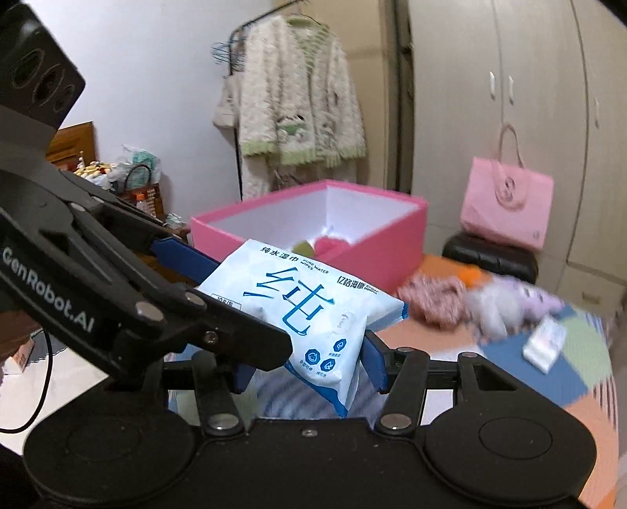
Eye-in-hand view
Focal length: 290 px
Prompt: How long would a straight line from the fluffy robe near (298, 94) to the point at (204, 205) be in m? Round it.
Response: Approx. 0.83 metres.

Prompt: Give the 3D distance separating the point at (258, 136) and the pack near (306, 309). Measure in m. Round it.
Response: Approx. 0.92 metres.

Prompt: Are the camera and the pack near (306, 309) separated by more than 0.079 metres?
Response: Yes.

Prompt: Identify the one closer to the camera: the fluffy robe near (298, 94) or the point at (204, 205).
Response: The fluffy robe near (298, 94).

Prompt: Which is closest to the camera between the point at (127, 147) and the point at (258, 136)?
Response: The point at (258, 136).

